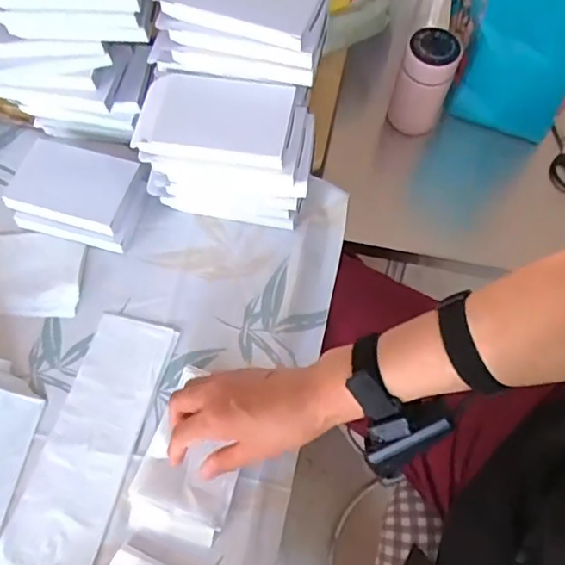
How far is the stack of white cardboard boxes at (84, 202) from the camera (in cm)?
63.2
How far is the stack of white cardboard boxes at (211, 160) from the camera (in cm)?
60.7
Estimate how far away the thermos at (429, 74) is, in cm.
72.1
